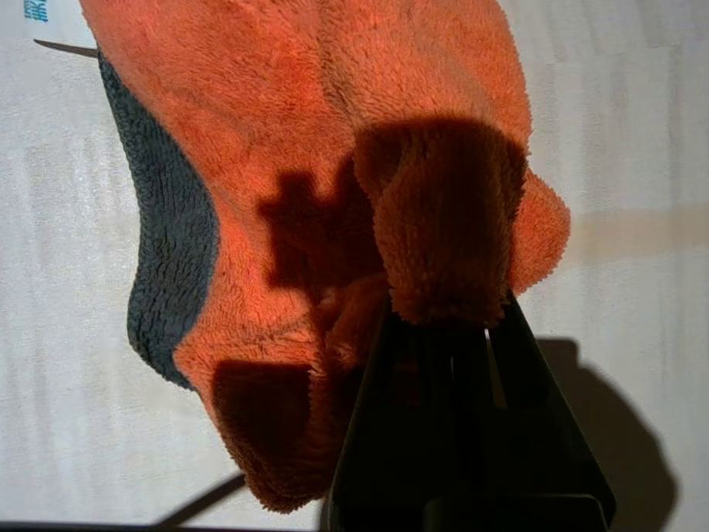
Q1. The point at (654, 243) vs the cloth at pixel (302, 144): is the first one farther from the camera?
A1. Yes

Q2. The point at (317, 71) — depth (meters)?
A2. 0.128 m

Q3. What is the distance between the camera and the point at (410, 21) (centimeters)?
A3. 11.6 cm

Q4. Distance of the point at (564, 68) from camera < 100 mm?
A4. No

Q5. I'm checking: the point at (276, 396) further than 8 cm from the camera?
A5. Yes

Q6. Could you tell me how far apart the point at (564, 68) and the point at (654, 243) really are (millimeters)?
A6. 71 mm

